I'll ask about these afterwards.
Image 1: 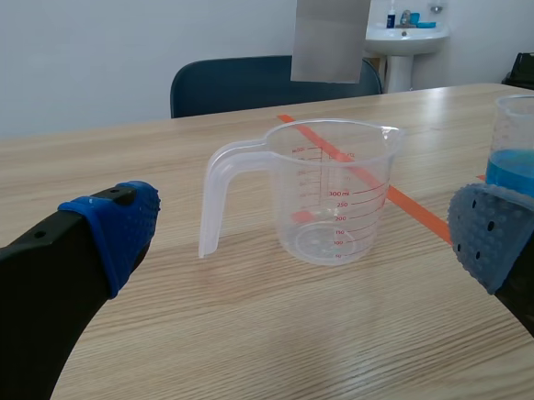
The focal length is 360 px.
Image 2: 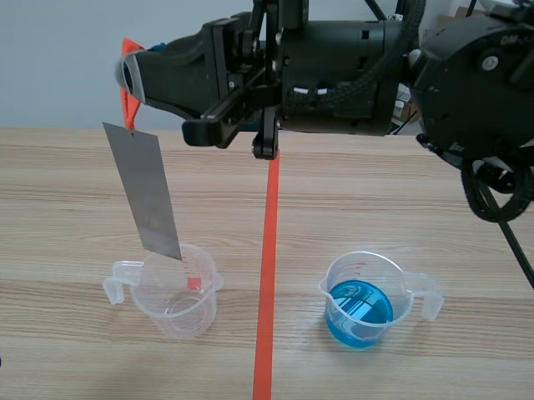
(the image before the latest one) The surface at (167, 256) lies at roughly 11 in from the camera.
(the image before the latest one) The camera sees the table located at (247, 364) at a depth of 8 in.
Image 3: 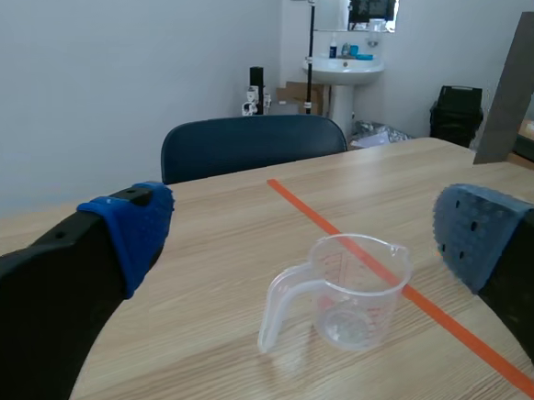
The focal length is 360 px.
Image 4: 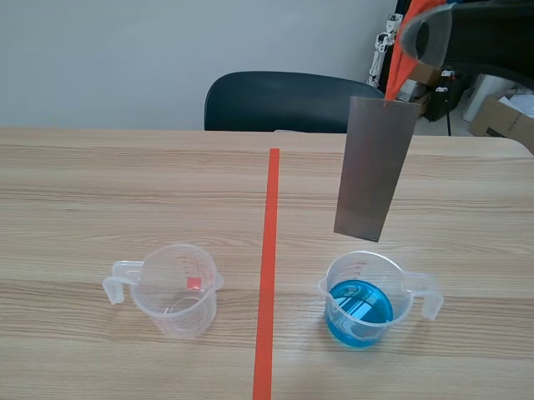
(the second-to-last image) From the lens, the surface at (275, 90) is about 103 in away.
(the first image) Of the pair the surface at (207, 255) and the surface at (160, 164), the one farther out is the surface at (160, 164).
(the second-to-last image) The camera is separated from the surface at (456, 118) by 97 in.
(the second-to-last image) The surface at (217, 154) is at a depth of 32 in.
